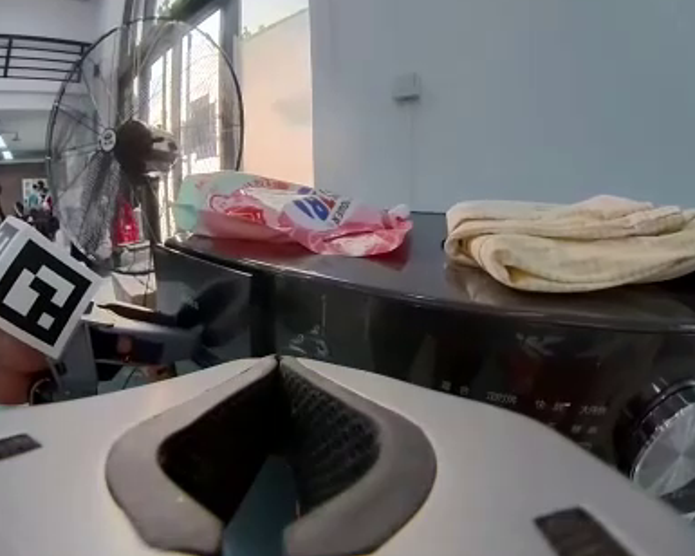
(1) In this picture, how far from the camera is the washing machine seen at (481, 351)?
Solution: approx. 0.144 m
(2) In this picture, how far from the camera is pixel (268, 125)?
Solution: approx. 1.474 m
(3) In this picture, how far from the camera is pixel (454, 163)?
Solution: approx. 0.796 m
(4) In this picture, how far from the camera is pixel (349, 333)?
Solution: approx. 0.179 m
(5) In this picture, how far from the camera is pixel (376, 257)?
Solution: approx. 0.234 m
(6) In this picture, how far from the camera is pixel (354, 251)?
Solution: approx. 0.239 m
